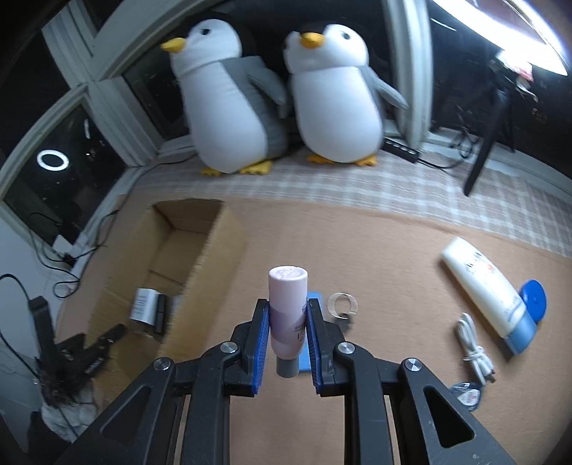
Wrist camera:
Can you tell if point (314,72) is more than 8.2 centimeters away from the camera? Write 1 for yes and 0 for no.
1
Can you tell me whether point (418,97) or point (284,302) is closer to the camera?
Point (284,302) is the nearer one.
As seen in the photo, which lies farther from the camera: point (292,360) or point (300,126)?
Point (300,126) lies farther out.
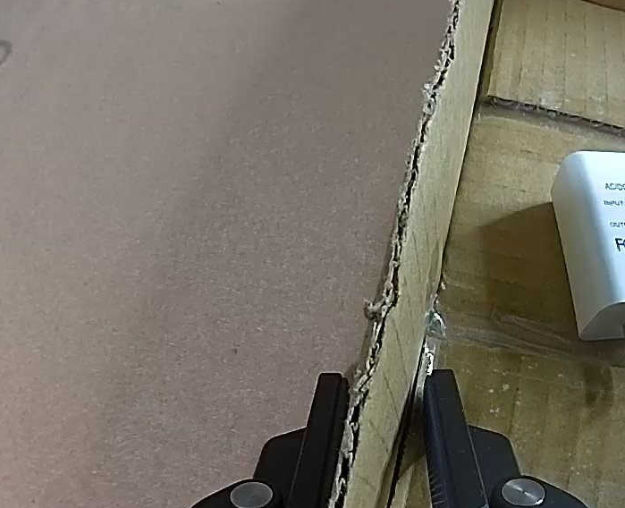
Can you tell if point (270,422) is more than 6 centimeters away from the camera? Write 1 for yes and 0 for no.
1
Can you tell me whether point (0,318) or point (618,232) is closer to the camera?
Point (618,232) is the nearer one.
As seen in the photo, which lies farther from the camera: point (536,450) or point (247,165)?
Point (247,165) lies farther out.
